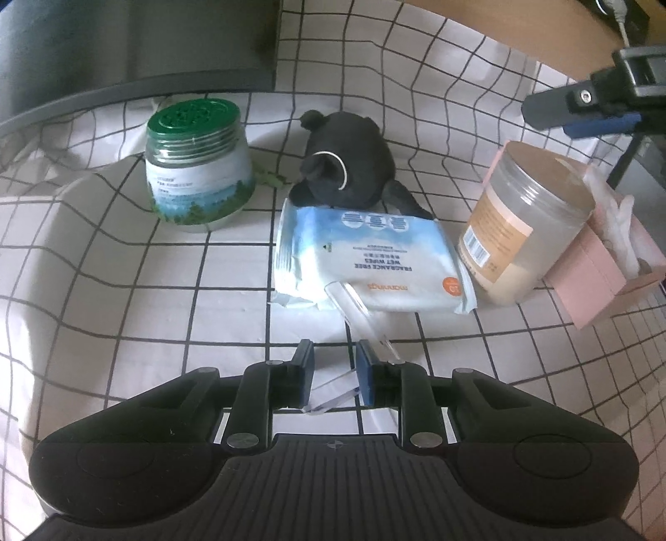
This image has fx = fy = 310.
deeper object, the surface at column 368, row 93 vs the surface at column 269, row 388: The surface at column 368, row 93.
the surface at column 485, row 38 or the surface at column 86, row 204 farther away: The surface at column 485, row 38.
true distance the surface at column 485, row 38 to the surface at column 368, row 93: 152 mm.
